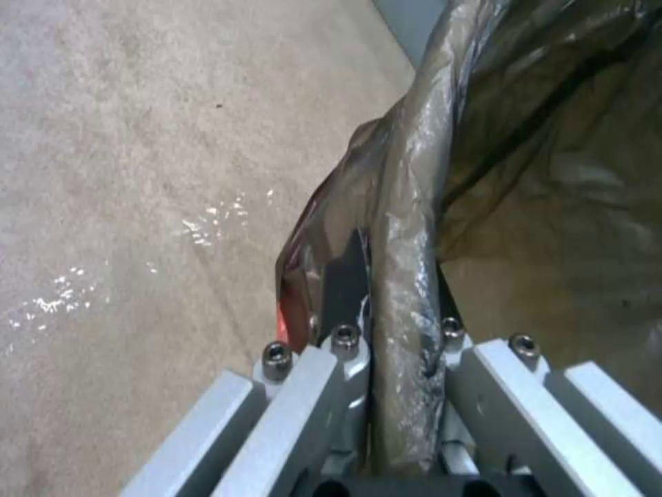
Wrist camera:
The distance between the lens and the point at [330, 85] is 70.6 centimeters.
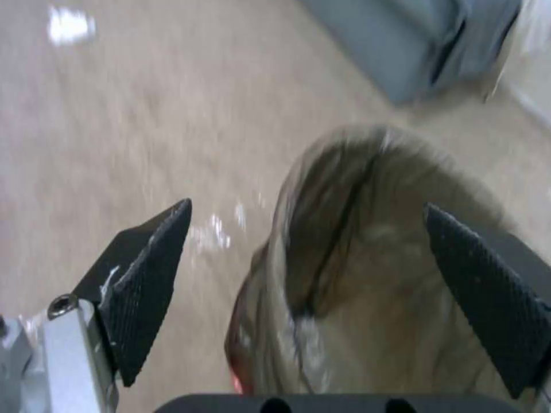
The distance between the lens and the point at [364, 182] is 27.9 centimeters.
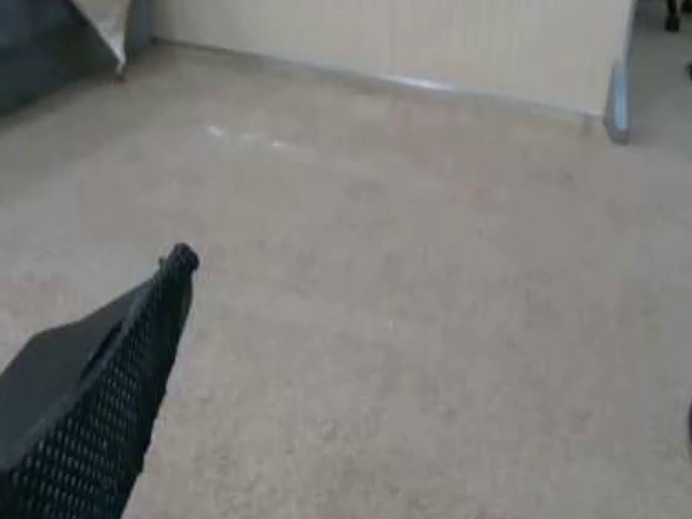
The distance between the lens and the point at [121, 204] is 94.4 centimeters.
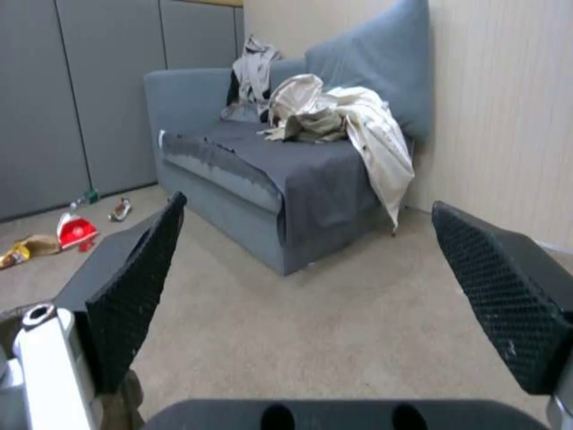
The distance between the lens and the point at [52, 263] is 110.7 centimeters.
